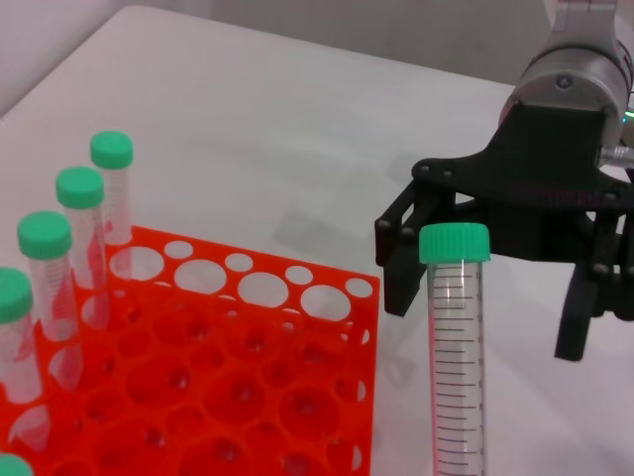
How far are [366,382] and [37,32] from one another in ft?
1.634

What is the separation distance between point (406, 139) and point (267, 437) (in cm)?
40.5

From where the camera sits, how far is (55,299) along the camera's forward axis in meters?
0.276

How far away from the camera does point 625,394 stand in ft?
1.327

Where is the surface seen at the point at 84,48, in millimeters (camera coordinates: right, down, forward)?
(-240, -205, 648)

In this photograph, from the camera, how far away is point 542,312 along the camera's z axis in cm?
45.2

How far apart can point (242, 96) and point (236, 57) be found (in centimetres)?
9.4

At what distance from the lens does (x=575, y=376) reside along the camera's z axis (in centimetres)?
40.9

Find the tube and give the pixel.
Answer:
[457,377]

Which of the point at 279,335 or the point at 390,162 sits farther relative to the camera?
the point at 390,162

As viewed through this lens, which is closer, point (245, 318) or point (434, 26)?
point (245, 318)

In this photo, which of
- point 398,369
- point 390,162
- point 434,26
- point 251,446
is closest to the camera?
point 251,446

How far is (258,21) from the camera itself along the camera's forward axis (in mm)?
1003

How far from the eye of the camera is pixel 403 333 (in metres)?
0.411

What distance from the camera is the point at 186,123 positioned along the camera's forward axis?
1.865 feet

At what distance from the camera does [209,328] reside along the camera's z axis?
0.329m

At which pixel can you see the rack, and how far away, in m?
(248, 397), 0.298 m

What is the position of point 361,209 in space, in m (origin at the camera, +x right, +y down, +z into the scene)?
(0.043, -0.026, 0.511)

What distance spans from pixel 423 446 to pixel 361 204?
22.6 centimetres
